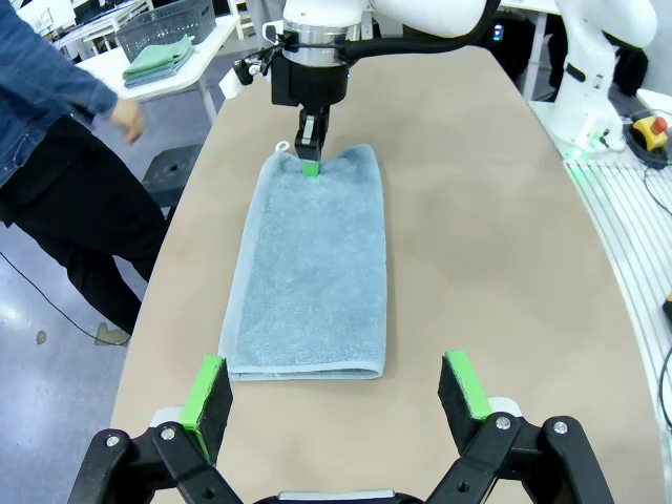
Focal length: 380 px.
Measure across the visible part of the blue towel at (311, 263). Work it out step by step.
True size ≈ 17.9 cm
Edge pixels: (237, 263), (385, 263)
Size in pixels = 385 - 237 = 148 px
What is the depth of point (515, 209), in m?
0.469
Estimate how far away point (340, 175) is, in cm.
53.5
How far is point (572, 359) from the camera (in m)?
0.339
